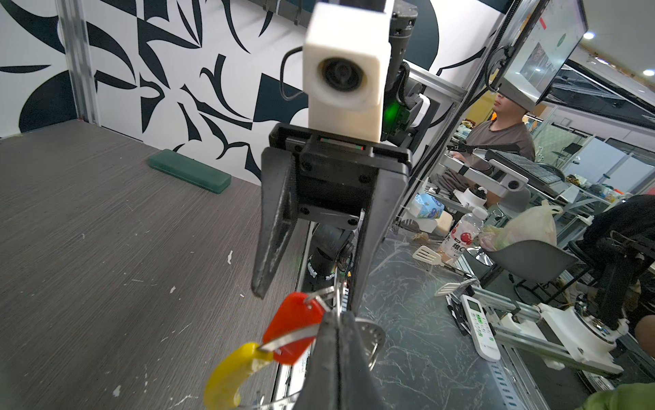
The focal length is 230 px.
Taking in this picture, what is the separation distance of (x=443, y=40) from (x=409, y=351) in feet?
2.280

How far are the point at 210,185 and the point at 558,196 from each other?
2.555 feet

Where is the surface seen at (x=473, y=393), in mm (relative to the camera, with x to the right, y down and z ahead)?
(271, 365, 453)

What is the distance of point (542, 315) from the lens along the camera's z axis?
69.8 cm

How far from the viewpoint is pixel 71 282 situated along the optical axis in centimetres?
35.3

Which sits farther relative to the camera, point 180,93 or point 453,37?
point 180,93

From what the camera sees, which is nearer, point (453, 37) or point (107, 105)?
point (453, 37)

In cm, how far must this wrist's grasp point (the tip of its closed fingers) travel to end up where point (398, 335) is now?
47.5

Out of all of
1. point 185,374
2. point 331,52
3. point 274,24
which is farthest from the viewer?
point 274,24

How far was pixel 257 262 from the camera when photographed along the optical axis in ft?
0.382

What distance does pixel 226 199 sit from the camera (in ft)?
2.041

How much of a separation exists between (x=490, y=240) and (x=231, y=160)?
54.85 inches

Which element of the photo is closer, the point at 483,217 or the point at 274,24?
the point at 274,24

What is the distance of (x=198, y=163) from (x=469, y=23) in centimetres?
79.4

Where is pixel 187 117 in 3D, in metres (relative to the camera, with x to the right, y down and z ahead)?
(-0.456, -0.227, 0.701)

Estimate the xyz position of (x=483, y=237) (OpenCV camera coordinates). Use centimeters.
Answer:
(85.8, 22.8, 133.3)

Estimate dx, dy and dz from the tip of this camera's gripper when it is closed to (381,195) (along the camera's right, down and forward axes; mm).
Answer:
(28, -51, 40)

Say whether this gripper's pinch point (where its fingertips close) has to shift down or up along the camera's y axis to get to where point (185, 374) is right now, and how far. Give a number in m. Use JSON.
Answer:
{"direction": "down", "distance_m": 0.183}

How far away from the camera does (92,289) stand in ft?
1.164

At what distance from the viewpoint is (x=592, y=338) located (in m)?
0.612

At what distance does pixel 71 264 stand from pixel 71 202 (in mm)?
153

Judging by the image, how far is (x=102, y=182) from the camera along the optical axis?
0.514m

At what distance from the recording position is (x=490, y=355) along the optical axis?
52.2 cm

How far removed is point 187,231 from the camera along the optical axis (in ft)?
1.638

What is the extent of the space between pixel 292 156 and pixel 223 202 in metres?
0.543

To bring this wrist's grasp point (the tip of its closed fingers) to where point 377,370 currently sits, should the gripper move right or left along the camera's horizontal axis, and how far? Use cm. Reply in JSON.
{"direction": "right", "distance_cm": 7.6}

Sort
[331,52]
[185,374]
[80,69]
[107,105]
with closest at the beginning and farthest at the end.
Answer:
1. [331,52]
2. [185,374]
3. [80,69]
4. [107,105]
